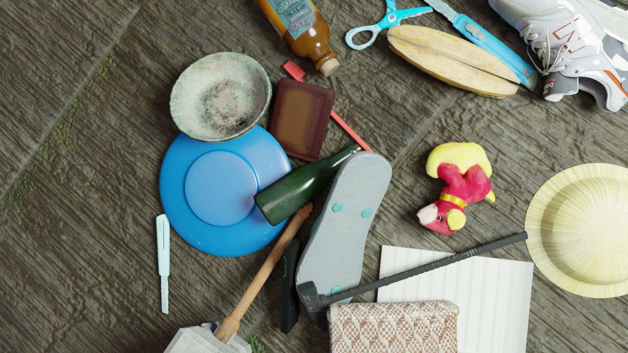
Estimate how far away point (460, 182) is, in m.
0.60
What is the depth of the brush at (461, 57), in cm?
63.3
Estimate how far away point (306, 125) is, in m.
0.68
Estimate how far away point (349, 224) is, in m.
0.61
